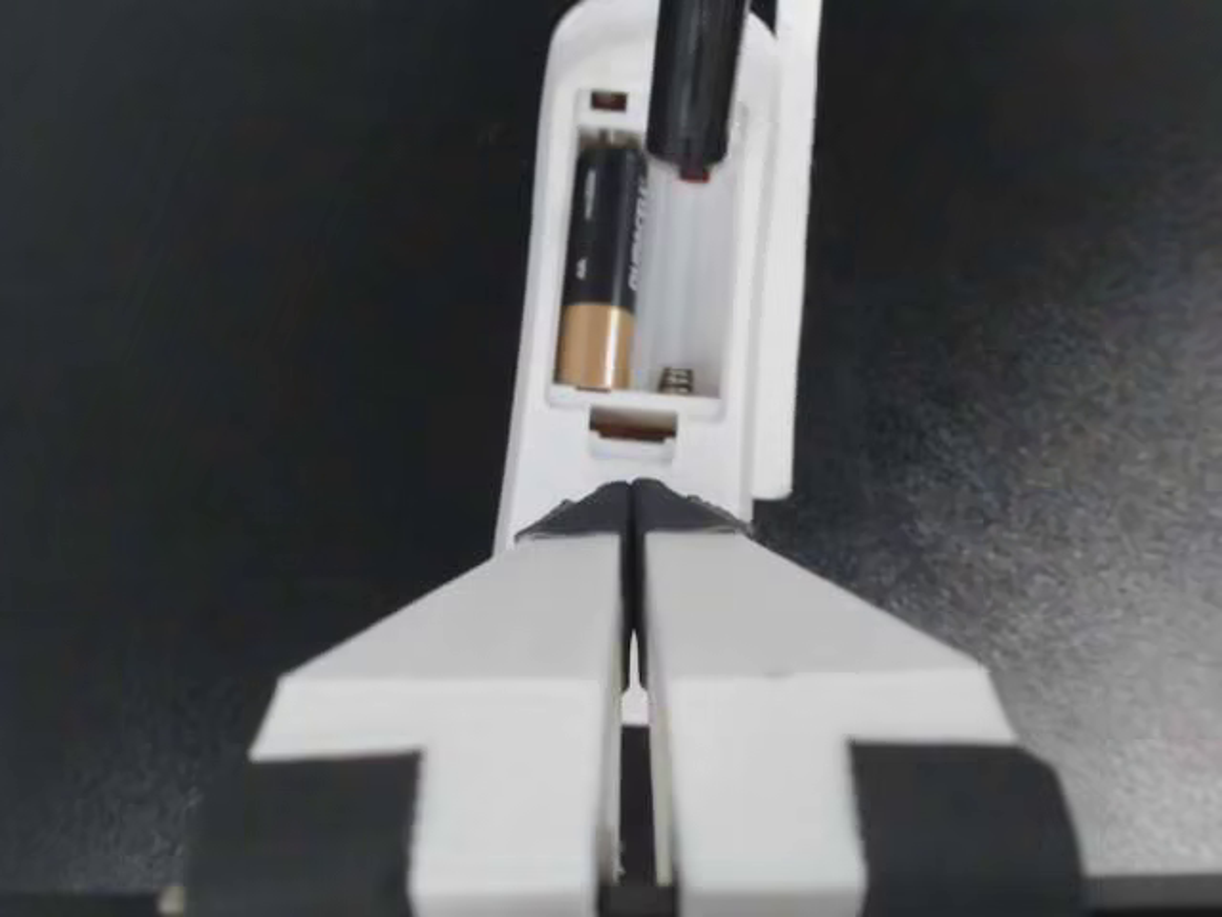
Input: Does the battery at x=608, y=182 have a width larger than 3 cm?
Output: No
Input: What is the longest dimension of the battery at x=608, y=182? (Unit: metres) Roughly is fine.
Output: 0.05
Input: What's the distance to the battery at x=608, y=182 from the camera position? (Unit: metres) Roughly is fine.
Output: 0.22
